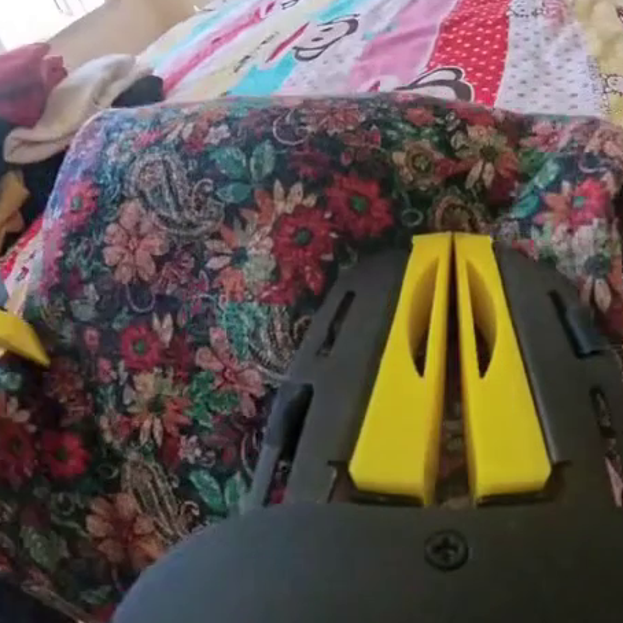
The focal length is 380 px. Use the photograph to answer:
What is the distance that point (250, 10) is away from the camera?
1.08 meters

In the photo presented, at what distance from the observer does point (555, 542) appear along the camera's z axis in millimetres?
42

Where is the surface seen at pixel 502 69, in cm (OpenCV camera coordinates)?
(21.8, -29.9, 36.9)

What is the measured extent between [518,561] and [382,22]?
31.12 inches

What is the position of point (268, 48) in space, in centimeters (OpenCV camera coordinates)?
(-12.4, -51.7, 68.6)

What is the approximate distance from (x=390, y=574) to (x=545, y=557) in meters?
0.02

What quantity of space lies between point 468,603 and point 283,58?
76.6 centimetres

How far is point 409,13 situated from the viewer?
57.9cm

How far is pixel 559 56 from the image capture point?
342 millimetres

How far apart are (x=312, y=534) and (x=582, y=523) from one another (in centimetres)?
3.9

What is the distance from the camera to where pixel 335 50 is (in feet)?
1.88

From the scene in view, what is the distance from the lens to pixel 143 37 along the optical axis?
1.74 m

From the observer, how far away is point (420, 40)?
1.613 ft

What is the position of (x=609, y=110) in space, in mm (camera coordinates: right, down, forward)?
(285, -200, 265)

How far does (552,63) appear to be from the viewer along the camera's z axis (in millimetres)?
340

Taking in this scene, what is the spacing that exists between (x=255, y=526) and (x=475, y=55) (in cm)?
55.7

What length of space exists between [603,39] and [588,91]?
0.18m

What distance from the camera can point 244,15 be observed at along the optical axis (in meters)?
1.06
